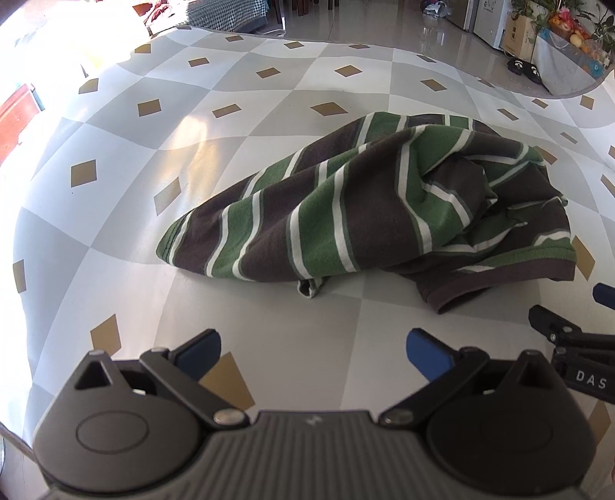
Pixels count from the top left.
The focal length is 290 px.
**So how much further back is the table located at (115, 192) than the crumpled shirt located at (369, 207), then in inches? Return JSON.**
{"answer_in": 6.1}

**closest to cam between point (420, 381) and point (528, 92)? Return JSON.**
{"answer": "point (420, 381)"}

**Compare point (472, 183) with point (331, 38): which one is closer to the camera? Return JSON.**
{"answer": "point (472, 183)"}

**What is the depth value of point (448, 67) in inches? Return JSON.**
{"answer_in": 21.1}

